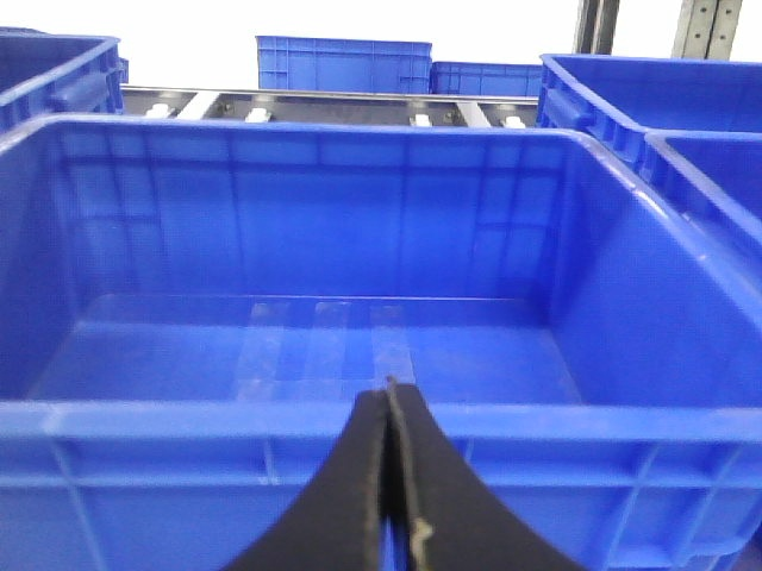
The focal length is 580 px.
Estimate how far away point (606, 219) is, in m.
0.408
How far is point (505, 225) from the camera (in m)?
0.501
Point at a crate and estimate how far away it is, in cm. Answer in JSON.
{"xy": [307, 64], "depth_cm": 141.8}
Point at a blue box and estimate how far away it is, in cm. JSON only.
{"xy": [51, 74], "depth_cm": 56.3}
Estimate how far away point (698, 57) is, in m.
1.304
